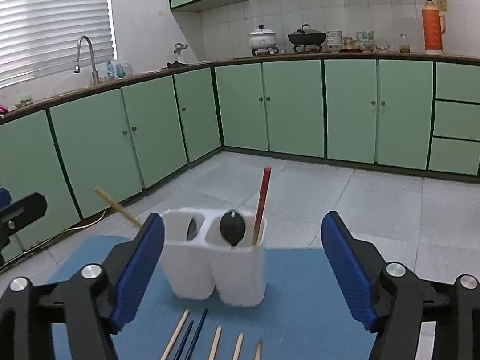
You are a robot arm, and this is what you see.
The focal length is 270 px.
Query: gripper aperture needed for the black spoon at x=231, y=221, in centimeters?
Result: 3.9
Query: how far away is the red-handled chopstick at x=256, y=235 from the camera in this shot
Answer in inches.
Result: 11.2
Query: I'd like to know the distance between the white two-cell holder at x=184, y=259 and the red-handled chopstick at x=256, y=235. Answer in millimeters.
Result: 108
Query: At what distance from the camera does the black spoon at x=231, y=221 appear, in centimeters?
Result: 35.4
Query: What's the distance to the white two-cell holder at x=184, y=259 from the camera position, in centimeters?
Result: 32.1
